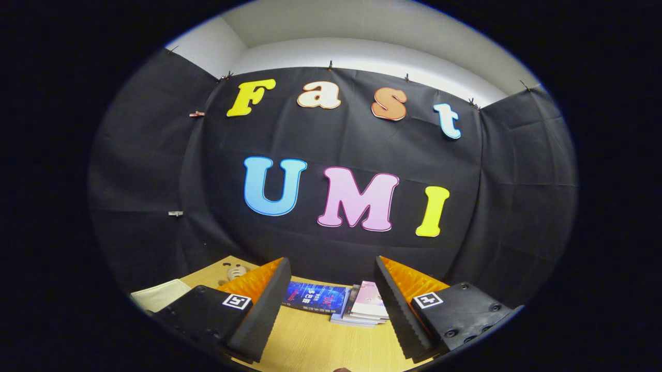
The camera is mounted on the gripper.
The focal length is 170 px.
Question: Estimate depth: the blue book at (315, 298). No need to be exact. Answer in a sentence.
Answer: The camera sees the blue book at (315, 298) at a depth of 50 centimeters.

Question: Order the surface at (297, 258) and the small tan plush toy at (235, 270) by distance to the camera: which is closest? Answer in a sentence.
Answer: Looking at the surface at (297, 258) and the small tan plush toy at (235, 270), the camera sits closer to the small tan plush toy at (235, 270).

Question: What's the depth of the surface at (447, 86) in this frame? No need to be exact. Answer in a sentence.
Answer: The surface at (447, 86) lies at roughly 80 centimeters from the camera.

